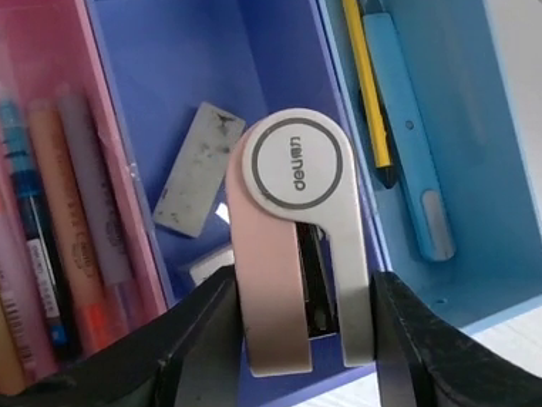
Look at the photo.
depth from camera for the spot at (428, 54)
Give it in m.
0.255 m

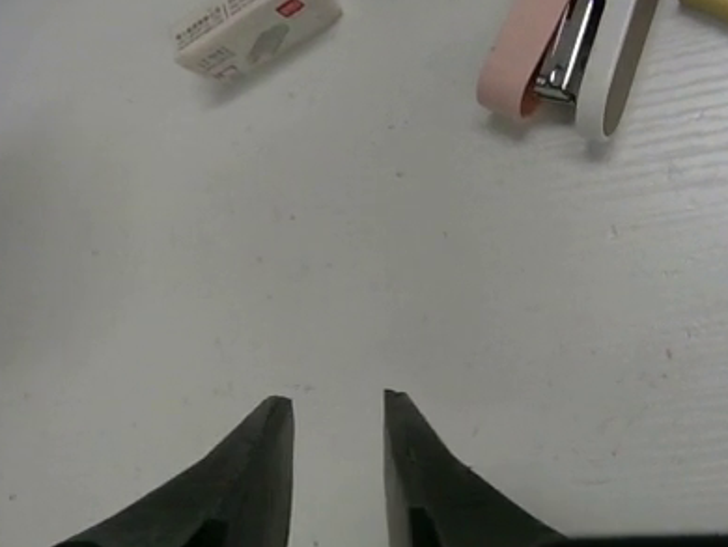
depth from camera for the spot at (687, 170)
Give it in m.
0.219 m

